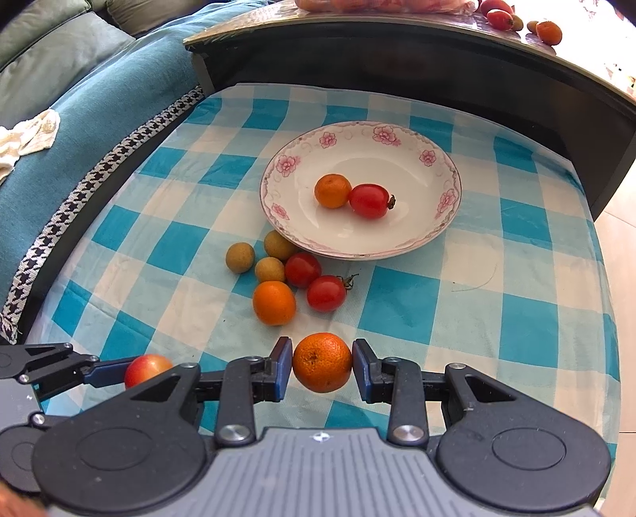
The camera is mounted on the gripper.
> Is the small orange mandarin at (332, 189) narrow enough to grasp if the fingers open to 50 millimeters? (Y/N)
Y
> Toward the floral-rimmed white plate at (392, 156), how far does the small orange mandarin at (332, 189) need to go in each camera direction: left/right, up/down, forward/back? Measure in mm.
Right: 66 millimeters, then up: 52 millimeters, then forward: 39 millimeters
